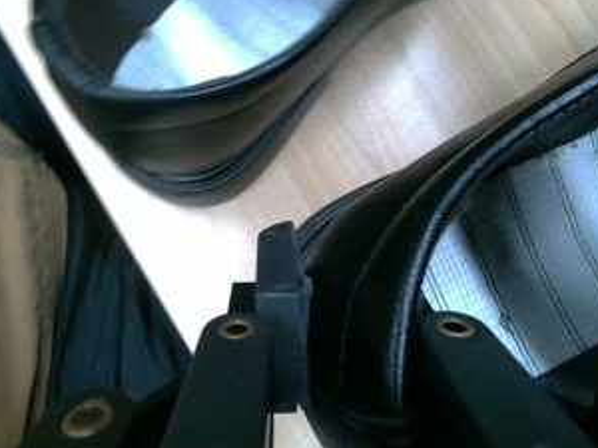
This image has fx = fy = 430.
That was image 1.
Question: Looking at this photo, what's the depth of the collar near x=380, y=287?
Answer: 0.076 metres

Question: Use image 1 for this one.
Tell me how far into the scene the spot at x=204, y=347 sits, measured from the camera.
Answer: 0.068 metres

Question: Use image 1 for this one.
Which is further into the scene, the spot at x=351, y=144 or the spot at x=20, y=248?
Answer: The spot at x=20, y=248

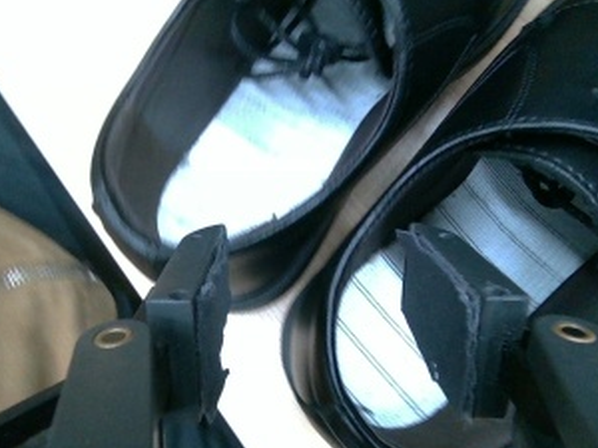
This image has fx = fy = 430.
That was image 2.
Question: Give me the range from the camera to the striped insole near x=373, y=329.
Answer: 0.202 metres

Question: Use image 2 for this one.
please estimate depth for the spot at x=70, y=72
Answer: 0.235 metres

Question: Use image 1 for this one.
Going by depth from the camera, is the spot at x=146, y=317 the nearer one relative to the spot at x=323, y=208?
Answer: No

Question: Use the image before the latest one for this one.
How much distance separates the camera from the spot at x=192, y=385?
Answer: 0.060 metres

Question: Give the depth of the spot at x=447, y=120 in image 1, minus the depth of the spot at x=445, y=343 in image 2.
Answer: 0.123 metres

